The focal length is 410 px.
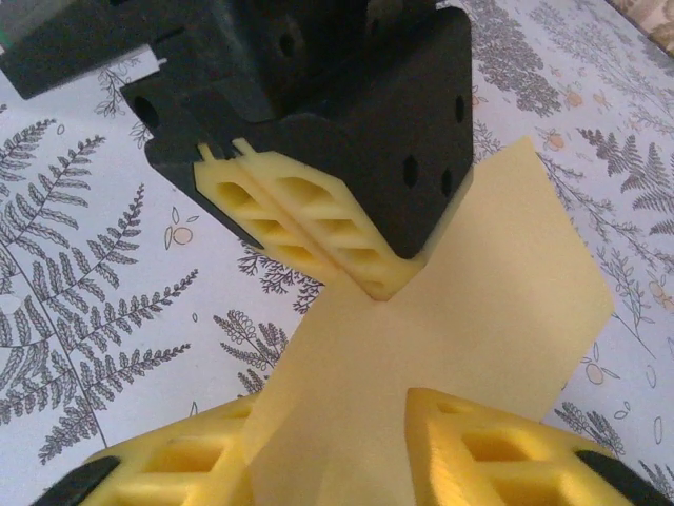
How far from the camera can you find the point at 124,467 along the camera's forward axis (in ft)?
0.199

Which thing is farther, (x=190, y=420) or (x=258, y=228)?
(x=258, y=228)

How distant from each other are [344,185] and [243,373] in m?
0.098

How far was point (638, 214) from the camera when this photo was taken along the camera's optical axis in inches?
9.85

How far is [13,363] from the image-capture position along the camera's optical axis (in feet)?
0.406

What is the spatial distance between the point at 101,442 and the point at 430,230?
0.376 ft

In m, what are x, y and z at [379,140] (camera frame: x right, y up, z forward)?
(0.006, 0.017, 0.063)

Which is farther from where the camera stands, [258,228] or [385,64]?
[258,228]

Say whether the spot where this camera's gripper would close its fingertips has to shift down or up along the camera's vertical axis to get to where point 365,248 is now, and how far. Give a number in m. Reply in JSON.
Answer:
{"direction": "up", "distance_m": 0.036}

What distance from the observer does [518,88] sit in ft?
0.912

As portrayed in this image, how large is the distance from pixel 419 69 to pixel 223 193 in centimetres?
4.6

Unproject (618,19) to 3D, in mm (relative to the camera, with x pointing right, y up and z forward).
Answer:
(264, 220, 385)

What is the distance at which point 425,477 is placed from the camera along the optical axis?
0.075 meters

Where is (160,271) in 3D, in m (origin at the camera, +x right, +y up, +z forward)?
(-0.066, -0.007, 0.150)

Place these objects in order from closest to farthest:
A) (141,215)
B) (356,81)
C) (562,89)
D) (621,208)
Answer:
(356,81) → (141,215) → (621,208) → (562,89)

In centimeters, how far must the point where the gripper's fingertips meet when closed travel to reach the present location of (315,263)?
3.5

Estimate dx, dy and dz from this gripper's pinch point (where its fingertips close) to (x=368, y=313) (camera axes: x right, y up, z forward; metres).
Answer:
(0.007, 0.019, 0.021)

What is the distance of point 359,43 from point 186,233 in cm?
11.5

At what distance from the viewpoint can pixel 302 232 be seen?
3.47 inches

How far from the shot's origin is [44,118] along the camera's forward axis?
0.165 meters

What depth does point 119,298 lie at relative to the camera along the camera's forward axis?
0.141 meters

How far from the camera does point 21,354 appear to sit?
0.125 meters

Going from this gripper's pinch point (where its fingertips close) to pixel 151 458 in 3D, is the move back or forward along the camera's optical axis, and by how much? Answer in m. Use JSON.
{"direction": "back", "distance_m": 0.030}

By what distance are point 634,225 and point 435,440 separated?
0.798 feet

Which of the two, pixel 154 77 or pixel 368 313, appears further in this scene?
pixel 368 313

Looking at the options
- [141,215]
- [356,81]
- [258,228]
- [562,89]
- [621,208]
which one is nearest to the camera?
[356,81]

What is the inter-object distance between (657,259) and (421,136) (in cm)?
23.5
